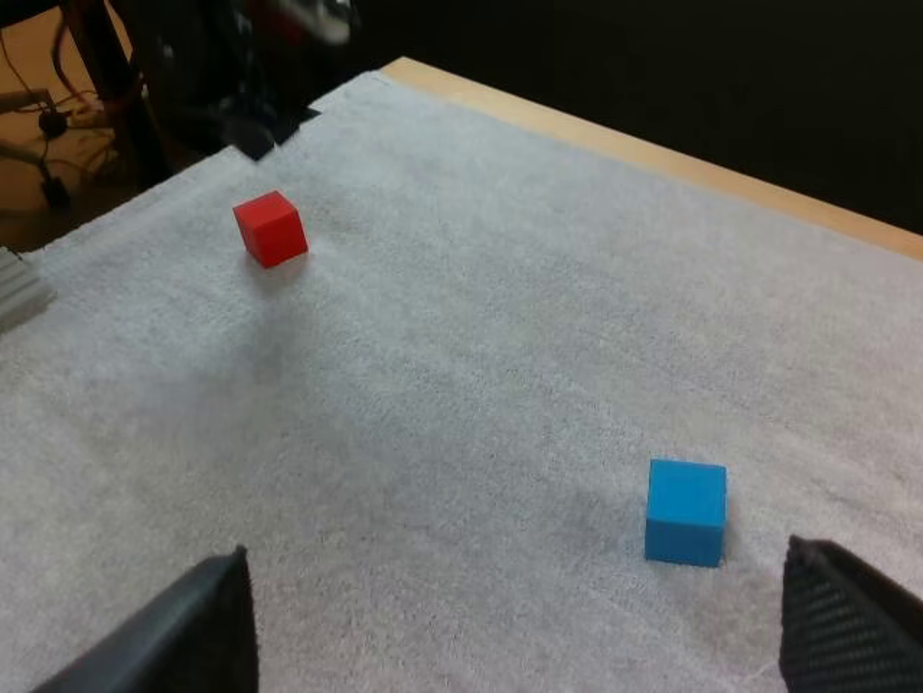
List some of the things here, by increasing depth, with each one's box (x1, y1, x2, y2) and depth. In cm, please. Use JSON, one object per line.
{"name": "blue cube", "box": [645, 459, 727, 567], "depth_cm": 46.4}
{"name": "red cube", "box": [234, 191, 309, 269], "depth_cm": 67.9}

